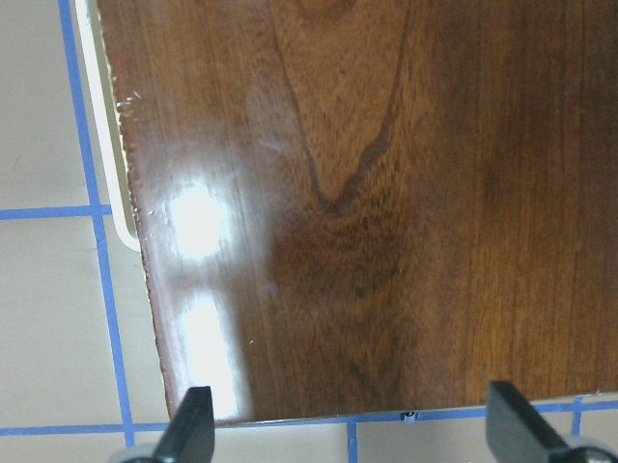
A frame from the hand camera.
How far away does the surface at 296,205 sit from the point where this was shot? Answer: 0.223 m
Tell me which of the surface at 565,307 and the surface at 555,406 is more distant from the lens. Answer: the surface at 555,406
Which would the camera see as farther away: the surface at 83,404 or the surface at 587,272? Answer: the surface at 83,404
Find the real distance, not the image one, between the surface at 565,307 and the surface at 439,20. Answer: 0.159 m
